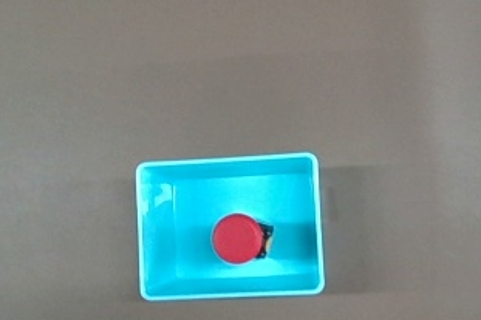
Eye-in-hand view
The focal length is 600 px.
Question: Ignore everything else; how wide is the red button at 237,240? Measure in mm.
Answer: 39mm

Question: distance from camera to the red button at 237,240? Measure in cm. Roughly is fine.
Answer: 45cm

